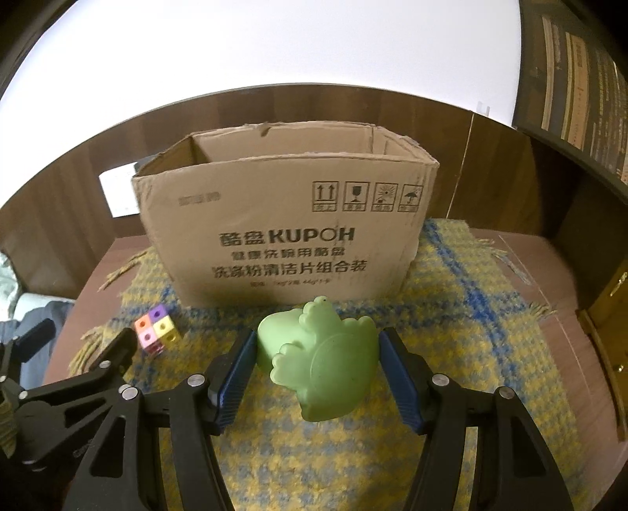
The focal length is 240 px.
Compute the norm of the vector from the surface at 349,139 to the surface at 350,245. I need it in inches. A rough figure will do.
roughly 6 in

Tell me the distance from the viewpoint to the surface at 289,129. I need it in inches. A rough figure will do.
roughly 10 in

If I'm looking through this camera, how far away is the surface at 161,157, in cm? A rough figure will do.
roughly 17 cm

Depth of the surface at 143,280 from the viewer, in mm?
roughly 260 mm

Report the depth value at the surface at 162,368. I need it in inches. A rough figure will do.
roughly 7 in

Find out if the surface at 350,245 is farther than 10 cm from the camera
yes

